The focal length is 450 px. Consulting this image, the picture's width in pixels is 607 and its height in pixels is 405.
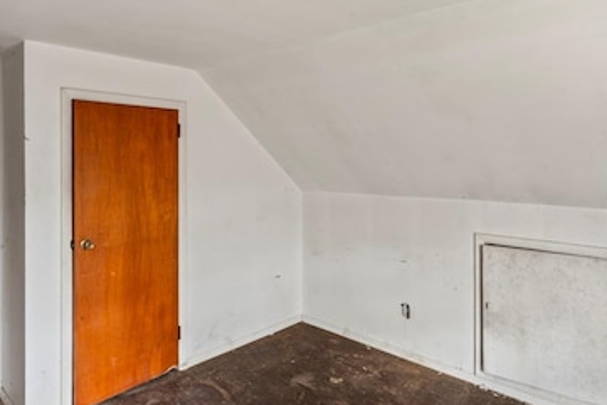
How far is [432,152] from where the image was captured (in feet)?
9.24

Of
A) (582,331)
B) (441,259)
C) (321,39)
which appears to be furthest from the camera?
(441,259)

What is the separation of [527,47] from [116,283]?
8.46 ft

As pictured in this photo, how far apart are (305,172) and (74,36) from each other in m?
2.04

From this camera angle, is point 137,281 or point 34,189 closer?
point 34,189

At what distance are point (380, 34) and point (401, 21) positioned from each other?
0.47 ft

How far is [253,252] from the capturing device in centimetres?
374

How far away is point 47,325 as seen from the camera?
2.57 metres

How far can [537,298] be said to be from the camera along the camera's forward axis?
2903mm

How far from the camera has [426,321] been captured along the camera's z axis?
134 inches

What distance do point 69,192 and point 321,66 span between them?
1.63 meters

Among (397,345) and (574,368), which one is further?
(397,345)

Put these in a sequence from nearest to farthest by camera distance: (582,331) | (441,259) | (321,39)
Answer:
(321,39)
(582,331)
(441,259)

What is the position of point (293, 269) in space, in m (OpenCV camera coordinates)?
(-0.10, 0.58, 4.12)

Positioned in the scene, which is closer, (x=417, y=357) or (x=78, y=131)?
(x=78, y=131)

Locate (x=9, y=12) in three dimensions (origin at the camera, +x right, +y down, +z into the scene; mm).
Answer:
(-1301, -841, 1859)

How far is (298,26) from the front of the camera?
212 cm

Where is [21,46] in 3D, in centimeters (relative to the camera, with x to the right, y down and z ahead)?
(-155, -86, 232)

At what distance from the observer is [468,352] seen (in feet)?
10.6

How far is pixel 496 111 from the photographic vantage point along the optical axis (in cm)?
231

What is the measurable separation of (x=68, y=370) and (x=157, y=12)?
6.87 feet

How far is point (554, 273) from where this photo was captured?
111 inches

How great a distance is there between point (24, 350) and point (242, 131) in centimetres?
202
